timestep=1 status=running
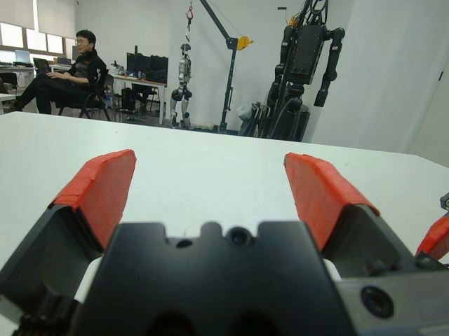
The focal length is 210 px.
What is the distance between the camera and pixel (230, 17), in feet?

10.2

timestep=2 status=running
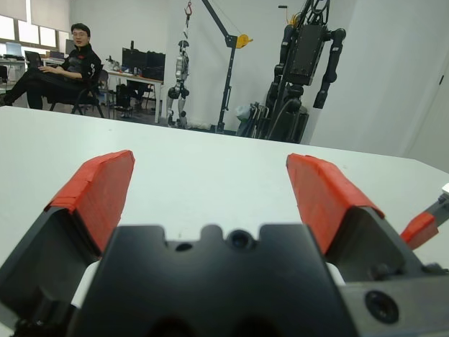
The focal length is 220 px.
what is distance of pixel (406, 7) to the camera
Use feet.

8.7

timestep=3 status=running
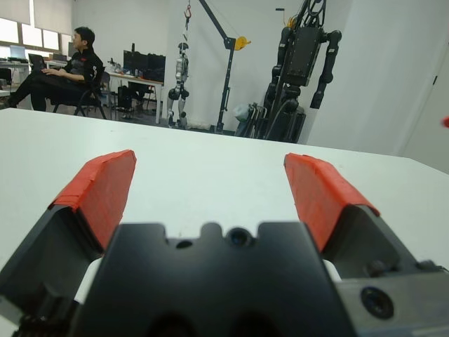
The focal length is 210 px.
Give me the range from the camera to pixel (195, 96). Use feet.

11.7

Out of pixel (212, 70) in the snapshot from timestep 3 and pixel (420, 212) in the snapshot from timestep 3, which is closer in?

pixel (420, 212) in the snapshot from timestep 3

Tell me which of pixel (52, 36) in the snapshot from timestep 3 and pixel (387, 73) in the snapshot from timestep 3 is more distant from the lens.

pixel (52, 36) in the snapshot from timestep 3

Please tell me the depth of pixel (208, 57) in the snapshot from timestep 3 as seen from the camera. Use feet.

10.9

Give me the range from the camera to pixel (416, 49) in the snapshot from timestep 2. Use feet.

9.3

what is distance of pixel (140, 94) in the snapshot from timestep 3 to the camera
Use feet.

11.7

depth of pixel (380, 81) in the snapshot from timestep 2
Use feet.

9.7

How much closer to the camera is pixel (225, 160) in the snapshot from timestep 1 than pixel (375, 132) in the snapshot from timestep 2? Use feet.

8.9

